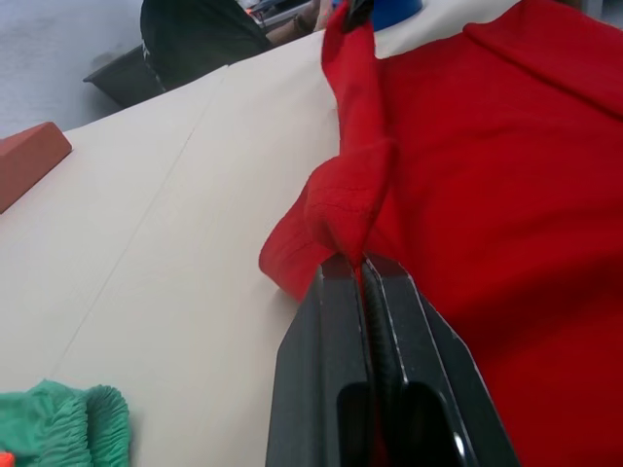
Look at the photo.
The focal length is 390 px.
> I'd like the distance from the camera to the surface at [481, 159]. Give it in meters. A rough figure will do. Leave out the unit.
0.19
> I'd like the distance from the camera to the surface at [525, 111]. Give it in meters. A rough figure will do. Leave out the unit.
0.21
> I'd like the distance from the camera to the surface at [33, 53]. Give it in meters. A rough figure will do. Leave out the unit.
0.80
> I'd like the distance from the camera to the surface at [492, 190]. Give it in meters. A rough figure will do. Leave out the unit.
0.17
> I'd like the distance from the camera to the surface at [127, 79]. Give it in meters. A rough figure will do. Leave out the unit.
0.89
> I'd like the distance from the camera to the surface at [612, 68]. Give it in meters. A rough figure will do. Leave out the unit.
0.21
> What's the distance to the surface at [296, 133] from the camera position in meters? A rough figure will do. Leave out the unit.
0.34
